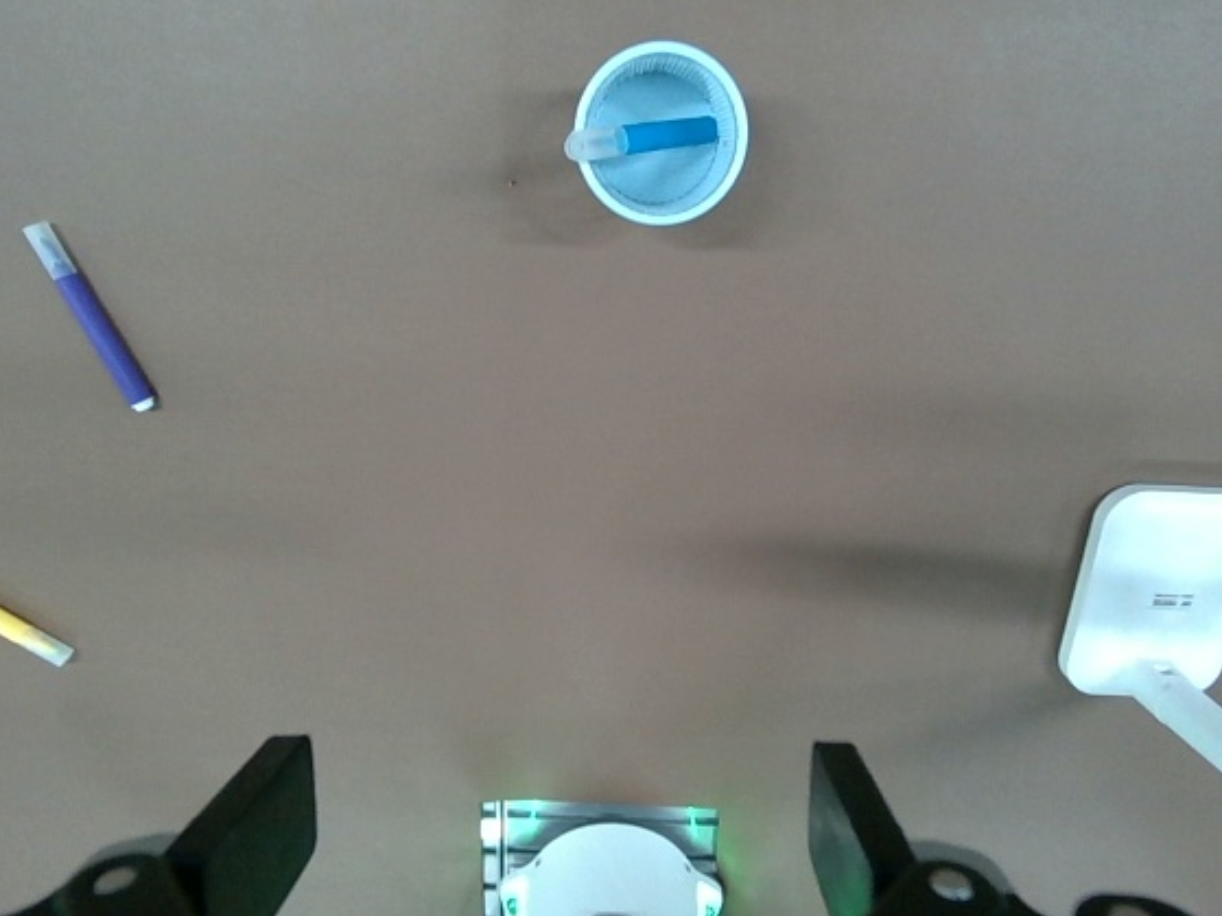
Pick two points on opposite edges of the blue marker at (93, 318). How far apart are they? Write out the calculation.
Real span ≈ 13.4 cm
Edge pixels: (36, 226), (150, 409)
Span in the image = √((150 - 36)² + (409 - 226)²) = 216 px
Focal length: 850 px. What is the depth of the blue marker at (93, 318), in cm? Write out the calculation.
Distance = focal length · real span / span in the image = 850 · 13.4 / 216 = 52.7 cm
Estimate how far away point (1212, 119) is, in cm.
52.2
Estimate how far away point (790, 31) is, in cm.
50.8
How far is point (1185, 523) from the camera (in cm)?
58.9
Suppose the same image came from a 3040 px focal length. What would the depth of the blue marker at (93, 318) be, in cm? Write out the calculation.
Distance = focal length · real span / span in the image = 3040 · 13.4 / 216 = 188.6 cm
